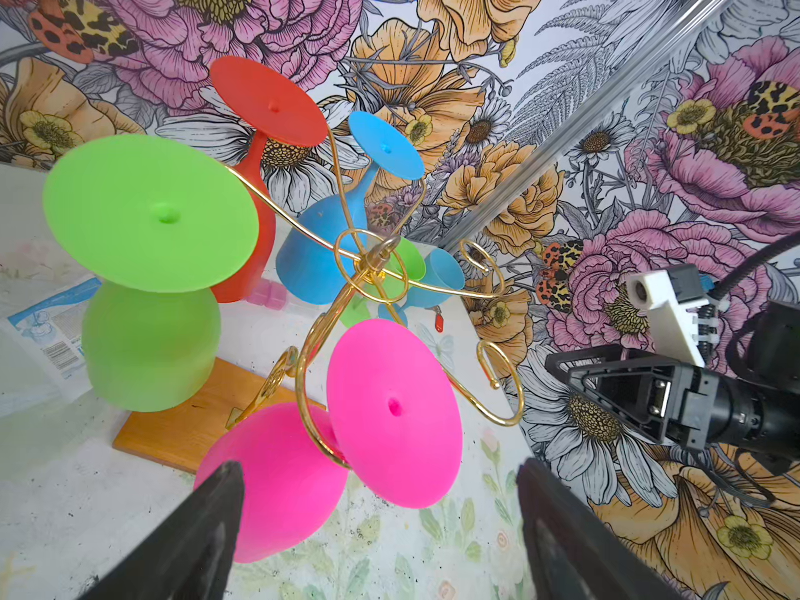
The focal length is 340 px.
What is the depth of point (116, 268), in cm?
12.8
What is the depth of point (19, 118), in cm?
41.8
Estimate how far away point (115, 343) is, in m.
0.194
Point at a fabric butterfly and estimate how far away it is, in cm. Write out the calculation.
Pixel: (559, 257)
Edge pixels: (551, 306), (563, 242)
Span in the image = √((563 − 551)² + (306 − 242)²) = 65 px
Actual span ≈ 14.6 cm
Depth = focal length × actual span / span in the image = 340 × 14.6 / 65 = 76.4 cm
